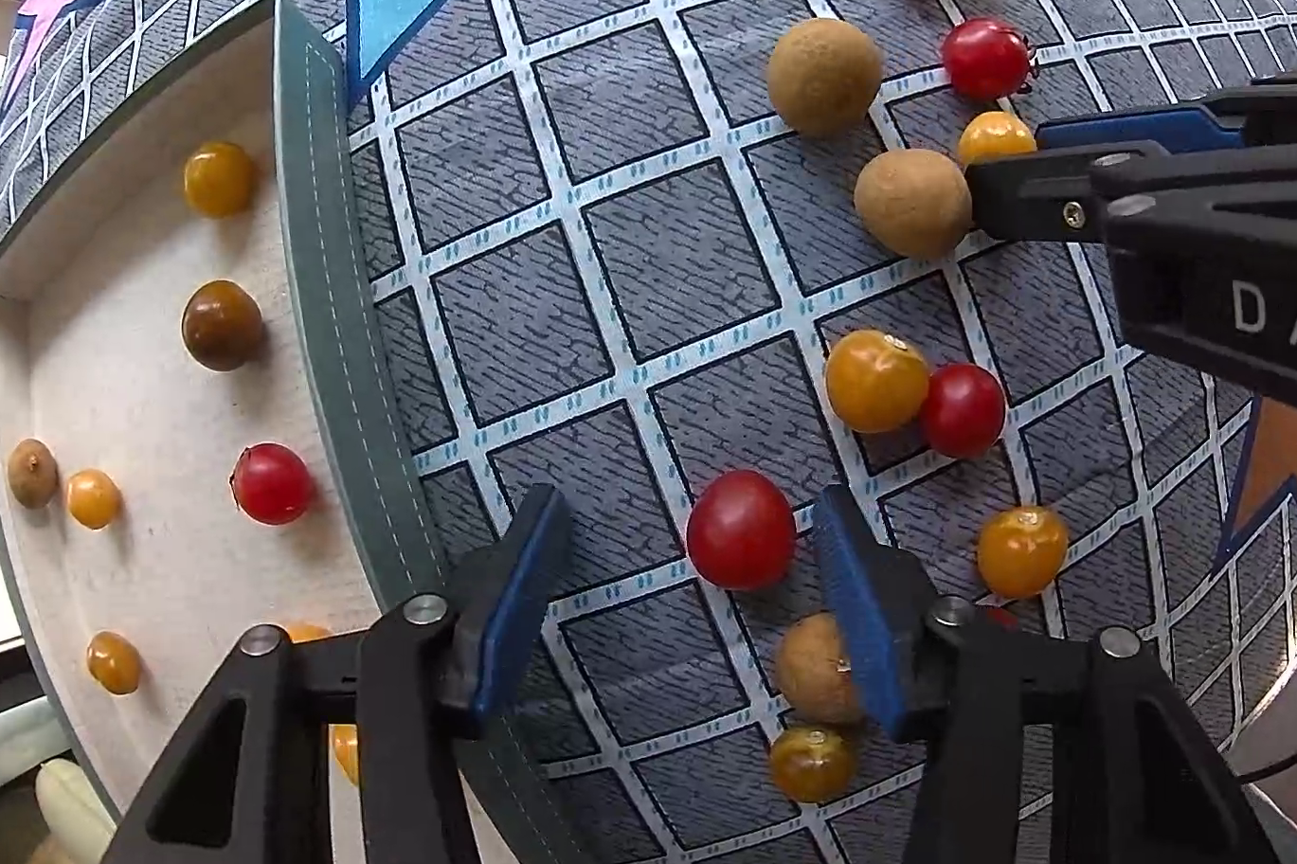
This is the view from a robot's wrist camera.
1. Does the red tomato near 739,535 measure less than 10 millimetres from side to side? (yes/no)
no
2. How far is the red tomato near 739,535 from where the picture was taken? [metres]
0.105 metres
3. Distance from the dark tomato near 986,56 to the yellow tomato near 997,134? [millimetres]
21 millimetres
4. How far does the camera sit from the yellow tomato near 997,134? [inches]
4.4 inches
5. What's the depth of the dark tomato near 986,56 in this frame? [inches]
4.5 inches
